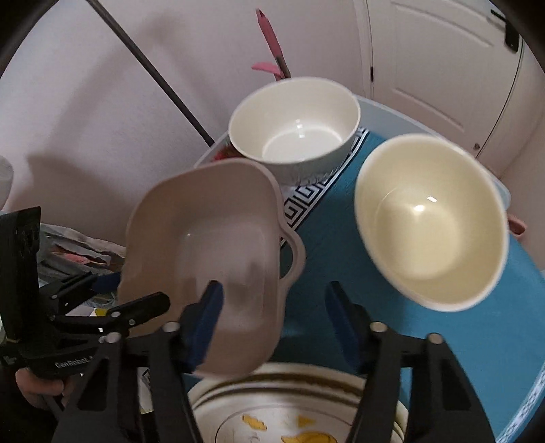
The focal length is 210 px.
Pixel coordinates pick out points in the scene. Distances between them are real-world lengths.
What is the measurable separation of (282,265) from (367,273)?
0.06 metres

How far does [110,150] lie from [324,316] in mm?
588

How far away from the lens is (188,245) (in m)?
0.19

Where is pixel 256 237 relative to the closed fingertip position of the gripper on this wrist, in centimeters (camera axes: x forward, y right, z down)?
(4.0, -1.5, -3.1)

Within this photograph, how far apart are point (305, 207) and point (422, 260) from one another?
0.10 m

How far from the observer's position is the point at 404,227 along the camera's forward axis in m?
0.13

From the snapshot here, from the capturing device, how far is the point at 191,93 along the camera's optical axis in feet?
1.47

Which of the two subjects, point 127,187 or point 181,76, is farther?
point 127,187

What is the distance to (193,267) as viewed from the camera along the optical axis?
181 millimetres

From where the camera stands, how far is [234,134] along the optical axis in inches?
6.05

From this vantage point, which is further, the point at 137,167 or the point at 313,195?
the point at 137,167

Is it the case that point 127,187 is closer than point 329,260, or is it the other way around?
point 329,260

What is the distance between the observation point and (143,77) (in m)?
0.33

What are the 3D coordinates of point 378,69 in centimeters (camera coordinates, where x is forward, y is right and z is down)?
(74.2, 54.7, -83.2)

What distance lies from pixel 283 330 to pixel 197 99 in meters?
0.59

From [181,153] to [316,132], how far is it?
52.7 centimetres

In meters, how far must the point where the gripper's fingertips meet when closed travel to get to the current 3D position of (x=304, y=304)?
0.03

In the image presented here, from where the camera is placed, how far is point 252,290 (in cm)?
15.8

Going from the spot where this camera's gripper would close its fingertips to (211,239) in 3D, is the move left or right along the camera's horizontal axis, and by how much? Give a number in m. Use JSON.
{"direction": "left", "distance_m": 0.057}

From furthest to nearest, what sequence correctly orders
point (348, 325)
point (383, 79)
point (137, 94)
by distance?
point (383, 79), point (137, 94), point (348, 325)

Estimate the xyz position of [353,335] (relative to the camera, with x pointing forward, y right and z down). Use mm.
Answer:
(72, 32, 42)

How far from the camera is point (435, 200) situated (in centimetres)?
12.1

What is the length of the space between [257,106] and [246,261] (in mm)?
136

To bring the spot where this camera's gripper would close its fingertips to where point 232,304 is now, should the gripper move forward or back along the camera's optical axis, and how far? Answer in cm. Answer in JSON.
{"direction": "forward", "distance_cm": 3.1}

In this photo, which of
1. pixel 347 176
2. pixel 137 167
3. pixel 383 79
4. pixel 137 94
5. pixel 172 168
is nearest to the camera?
pixel 347 176

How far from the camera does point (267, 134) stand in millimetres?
179

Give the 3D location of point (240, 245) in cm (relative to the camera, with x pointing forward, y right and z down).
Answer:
(17.3, -2.7, 1.3)
